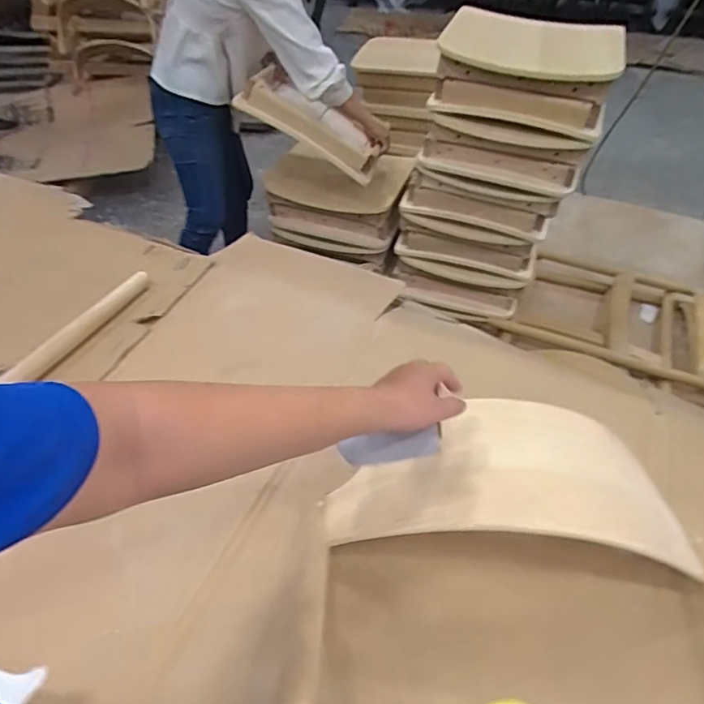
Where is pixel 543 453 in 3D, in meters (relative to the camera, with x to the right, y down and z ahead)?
(0.225, 0.119, 0.645)

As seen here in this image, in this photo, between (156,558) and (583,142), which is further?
(583,142)

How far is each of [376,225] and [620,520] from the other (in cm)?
126.0

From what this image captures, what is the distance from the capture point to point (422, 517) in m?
0.613

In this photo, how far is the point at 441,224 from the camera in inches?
63.59

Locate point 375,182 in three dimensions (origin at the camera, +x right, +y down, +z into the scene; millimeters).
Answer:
(78, -556, 1775)

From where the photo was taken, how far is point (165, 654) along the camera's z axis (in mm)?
618

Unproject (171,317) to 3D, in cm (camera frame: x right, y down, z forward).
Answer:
(-33.9, -6.5, 101.9)

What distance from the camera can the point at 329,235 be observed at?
1817 mm

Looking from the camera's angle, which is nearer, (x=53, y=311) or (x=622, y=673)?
(x=622, y=673)

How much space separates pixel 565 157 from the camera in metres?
1.332

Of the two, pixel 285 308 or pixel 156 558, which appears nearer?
pixel 156 558

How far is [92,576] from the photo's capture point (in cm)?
67.3

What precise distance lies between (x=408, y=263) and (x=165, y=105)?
90.9cm

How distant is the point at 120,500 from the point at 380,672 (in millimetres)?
398

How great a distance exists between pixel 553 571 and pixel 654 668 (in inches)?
5.40

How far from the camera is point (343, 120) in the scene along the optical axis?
5.181 ft

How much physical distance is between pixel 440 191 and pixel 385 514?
45.59 inches

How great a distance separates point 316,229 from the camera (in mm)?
1834

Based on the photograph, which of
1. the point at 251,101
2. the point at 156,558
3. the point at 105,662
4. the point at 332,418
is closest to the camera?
the point at 332,418

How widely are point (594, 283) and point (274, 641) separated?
1732 millimetres

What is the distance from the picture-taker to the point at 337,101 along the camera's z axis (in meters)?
1.426

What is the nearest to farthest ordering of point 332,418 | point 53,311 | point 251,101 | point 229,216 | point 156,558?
point 332,418 → point 156,558 → point 53,311 → point 251,101 → point 229,216
